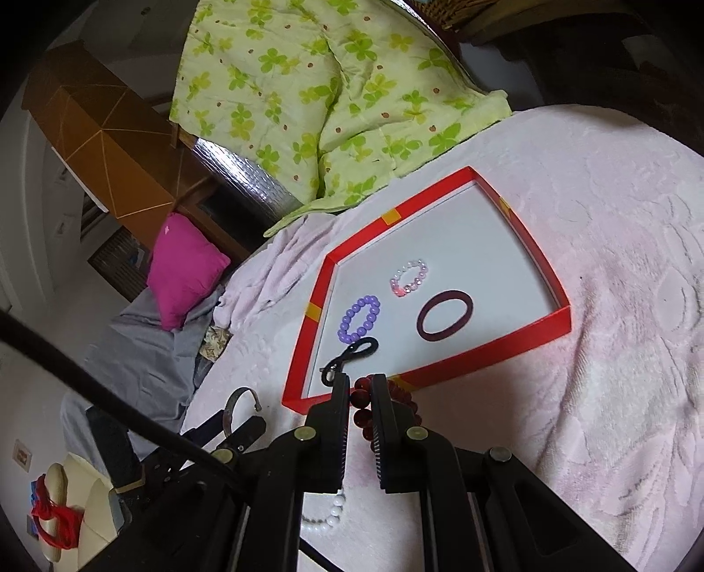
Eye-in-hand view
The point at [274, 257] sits 63 cm from the camera.
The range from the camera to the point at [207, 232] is 89 cm.
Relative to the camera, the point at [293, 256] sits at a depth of 60 cm.
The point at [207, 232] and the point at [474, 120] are 95 cm apart.
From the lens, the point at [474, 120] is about 44 cm away.
